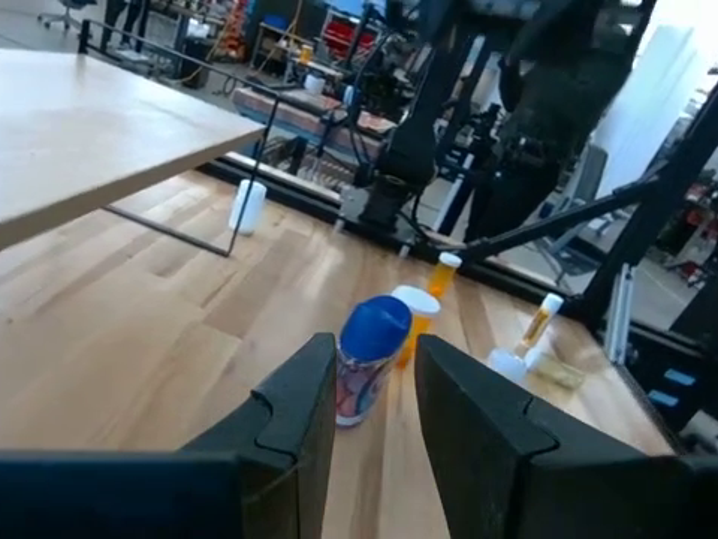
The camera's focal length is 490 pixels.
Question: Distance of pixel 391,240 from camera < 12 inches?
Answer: nope

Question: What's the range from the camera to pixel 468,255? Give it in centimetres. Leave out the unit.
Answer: 75.8

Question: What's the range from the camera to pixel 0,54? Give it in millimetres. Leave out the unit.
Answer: 353

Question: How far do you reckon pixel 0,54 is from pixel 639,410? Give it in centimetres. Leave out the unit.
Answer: 71.0

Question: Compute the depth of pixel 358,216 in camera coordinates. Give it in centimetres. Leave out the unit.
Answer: 76.1

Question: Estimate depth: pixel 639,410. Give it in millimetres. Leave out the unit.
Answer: 567

